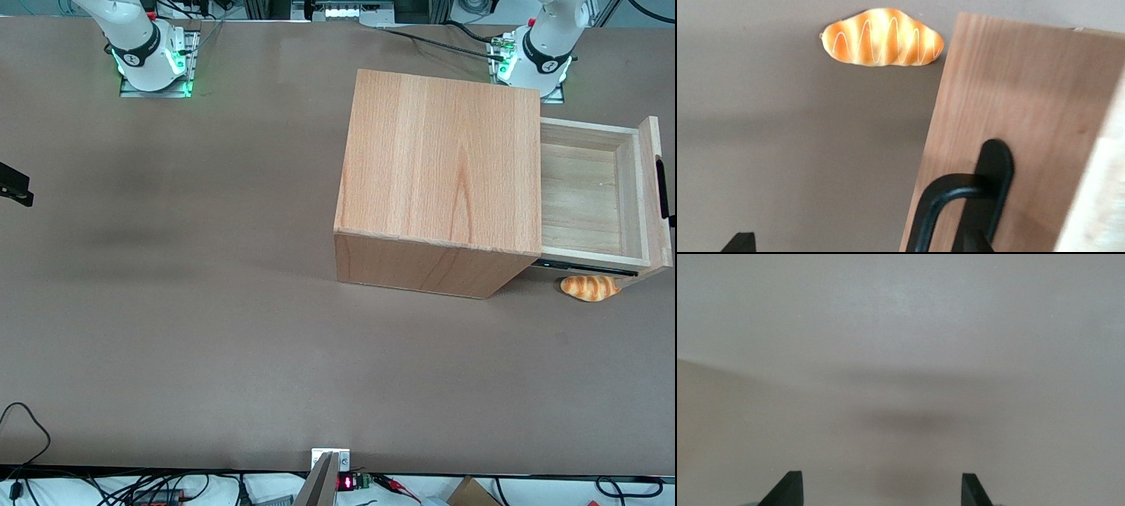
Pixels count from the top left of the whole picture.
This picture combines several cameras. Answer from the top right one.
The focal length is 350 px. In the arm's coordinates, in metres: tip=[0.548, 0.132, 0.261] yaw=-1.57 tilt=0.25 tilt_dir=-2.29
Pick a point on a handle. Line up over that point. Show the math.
Handle: at (923, 248)
Spot straight below the gripper: (828, 80)
Gap right in the picture: about 0.031 m
Gap up in the picture: about -0.021 m
Picture right, in the arm's axes = (cos(yaw), sin(yaw)) = (cos(-1.57), sin(-1.57)) = (0.001, -1.000)
Picture up, in the arm's axes = (-sin(yaw), cos(yaw)) = (1.000, 0.001)
Move = gap right * picture right + gap up * picture up = 0.031 * (0.001, -1.000) + (-0.021) * (1.000, 0.001) = (-0.021, -0.031) m
Target = tip + move = (0.548, 0.132) + (-0.021, -0.031) = (0.527, 0.101) m
Length of the move = sqrt((-0.021)^2 + (-0.031)^2) = 0.037 m
Lined up before the move (within 0.02 m)? 0.037 >= 0.02, so no
